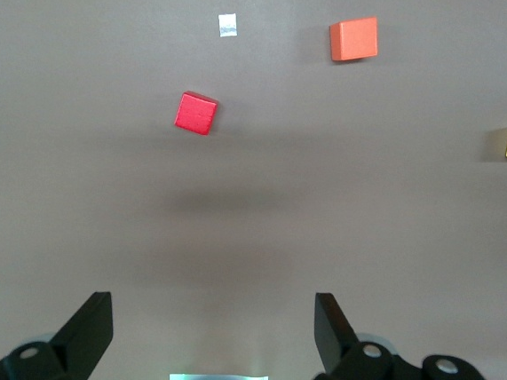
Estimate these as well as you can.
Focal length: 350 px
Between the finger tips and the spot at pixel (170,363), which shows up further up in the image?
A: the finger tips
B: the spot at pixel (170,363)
A
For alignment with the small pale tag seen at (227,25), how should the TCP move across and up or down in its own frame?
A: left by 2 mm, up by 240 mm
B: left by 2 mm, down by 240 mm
A
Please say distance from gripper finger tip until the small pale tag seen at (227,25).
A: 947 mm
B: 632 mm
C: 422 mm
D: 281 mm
C
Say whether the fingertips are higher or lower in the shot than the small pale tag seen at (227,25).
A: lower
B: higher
A
